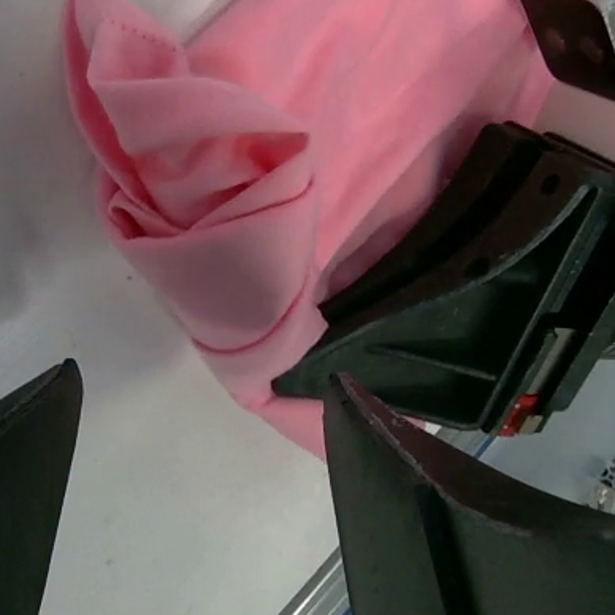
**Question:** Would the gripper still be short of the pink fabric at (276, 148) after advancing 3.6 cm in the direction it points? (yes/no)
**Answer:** yes

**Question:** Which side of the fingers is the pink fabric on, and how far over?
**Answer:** My estimate is 1.8 cm to the right.

